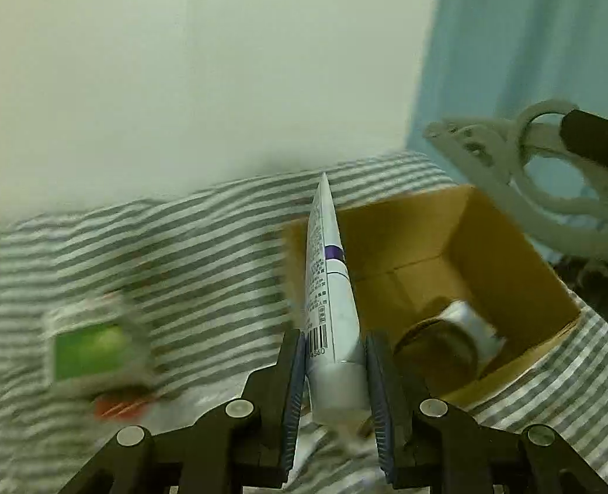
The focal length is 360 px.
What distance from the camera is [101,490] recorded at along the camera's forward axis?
5.0 centimetres

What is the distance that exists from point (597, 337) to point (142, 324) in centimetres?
49.5

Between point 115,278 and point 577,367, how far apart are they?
0.521 m

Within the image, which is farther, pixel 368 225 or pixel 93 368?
pixel 368 225

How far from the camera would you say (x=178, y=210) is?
425 mm

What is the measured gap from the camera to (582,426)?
234 mm

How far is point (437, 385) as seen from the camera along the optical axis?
0.301 m

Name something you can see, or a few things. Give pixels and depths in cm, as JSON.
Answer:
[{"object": "white tube", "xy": [330, 294], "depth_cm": 13.0}, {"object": "green packet", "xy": [96, 347], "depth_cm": 26.4}, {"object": "striped table", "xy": [230, 224], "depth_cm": 41.5}, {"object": "cardboard box", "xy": [493, 259], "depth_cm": 34.3}]

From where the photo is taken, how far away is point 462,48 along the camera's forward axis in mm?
514

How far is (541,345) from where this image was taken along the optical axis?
220 millimetres

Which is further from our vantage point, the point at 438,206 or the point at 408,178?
the point at 408,178

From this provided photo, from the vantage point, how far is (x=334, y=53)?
41.5 cm

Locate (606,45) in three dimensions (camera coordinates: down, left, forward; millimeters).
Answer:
(-512, -737, 544)

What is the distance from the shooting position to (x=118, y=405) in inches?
10.38

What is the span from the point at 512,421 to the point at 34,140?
591 mm

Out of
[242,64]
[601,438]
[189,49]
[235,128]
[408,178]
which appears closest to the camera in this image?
[601,438]

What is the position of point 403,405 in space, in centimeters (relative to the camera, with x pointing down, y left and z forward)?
(3.7, -2.3, 7.6)

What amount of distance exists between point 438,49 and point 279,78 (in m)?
0.269
